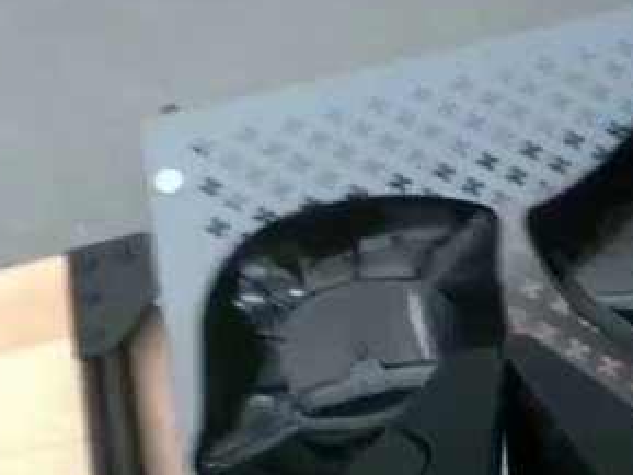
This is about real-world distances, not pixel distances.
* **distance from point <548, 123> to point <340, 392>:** 5 in
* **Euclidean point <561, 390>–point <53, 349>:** 14 in
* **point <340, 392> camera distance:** 8 in
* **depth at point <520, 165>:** 10 in
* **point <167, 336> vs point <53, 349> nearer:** point <167, 336>
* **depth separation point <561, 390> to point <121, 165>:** 53 in
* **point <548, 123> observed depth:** 10 in
